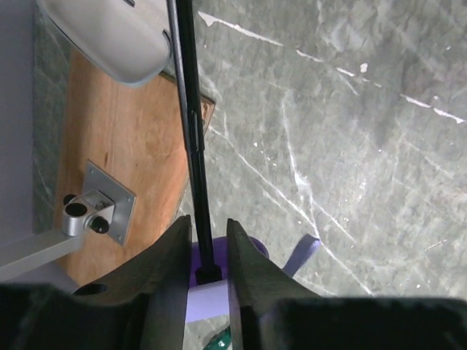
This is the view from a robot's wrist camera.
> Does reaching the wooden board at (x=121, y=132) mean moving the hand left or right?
To reach the wooden board at (x=121, y=132), the hand has to go left.
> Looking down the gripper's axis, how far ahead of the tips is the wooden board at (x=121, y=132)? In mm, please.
Projected onto the approach axis, the distance from the fingertips to the wooden board at (x=121, y=132) comes to 256 mm.
